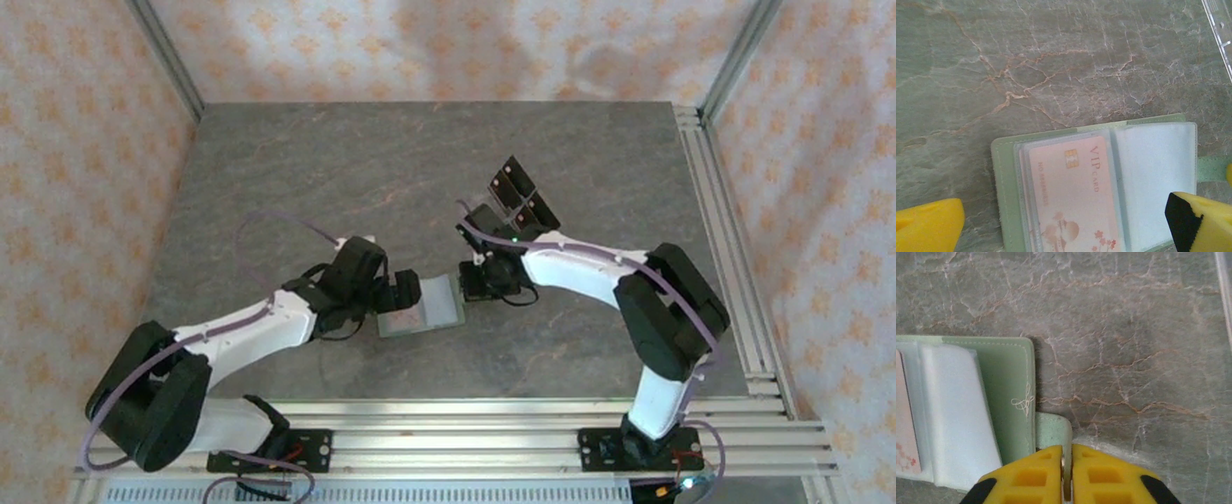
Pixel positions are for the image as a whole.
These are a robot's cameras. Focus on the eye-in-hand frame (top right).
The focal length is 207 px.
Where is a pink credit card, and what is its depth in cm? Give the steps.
Pixel: (1074, 199)
Endpoints: (1036, 204), (1112, 193)
Size in the image = √((1112 - 1036)² + (204 - 193)²) = 77 px
Physical size ≈ 5.4 cm
Depth = focal length × physical size / size in the image = 207 × 5.4 / 77 = 14.5 cm
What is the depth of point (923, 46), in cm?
12.0
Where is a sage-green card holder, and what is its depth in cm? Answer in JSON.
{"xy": [1003, 173], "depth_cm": 13.1}
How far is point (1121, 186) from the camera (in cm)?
15.0
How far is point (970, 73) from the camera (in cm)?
12.8
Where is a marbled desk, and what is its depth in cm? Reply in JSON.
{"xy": [1053, 63], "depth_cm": 14.7}
